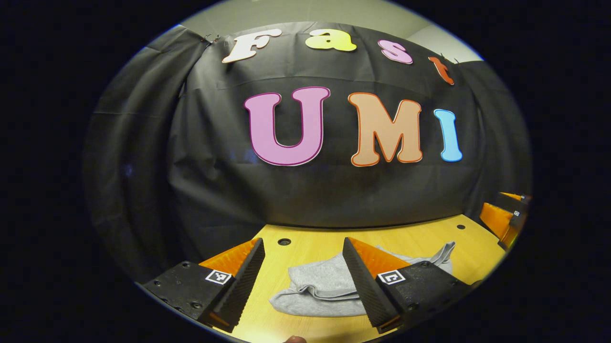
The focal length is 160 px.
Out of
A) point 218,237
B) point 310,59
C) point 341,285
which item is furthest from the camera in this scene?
point 218,237

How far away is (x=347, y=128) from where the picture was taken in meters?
0.425

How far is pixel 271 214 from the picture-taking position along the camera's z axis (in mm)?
543

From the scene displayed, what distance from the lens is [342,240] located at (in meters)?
0.534

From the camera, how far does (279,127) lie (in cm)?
43.8

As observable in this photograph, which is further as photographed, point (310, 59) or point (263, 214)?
point (263, 214)

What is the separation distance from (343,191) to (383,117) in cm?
29.7

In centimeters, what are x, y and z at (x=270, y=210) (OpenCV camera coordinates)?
(-12.8, 15.5, 53.3)

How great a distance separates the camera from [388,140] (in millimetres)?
421

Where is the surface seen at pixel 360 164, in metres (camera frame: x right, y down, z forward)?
(0.169, -0.032, 0.447)

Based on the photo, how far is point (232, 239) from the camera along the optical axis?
1.768 ft

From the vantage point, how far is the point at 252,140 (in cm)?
44.9

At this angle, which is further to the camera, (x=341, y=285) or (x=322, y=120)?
(x=322, y=120)

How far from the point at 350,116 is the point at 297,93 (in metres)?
0.180

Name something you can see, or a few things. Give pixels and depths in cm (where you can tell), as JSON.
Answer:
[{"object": "wooden table", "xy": [305, 243], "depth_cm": 53.1}, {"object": "grey garment", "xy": [325, 290]}, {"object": "black cloth wall", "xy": [333, 190], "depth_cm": 47.3}]

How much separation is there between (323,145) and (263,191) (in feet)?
0.857

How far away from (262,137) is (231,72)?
345mm

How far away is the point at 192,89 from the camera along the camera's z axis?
39.3 centimetres
